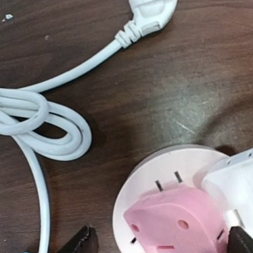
Sideways move to line up with the pink plug seen at (174,229), please.
Answer: 6 mm to the right
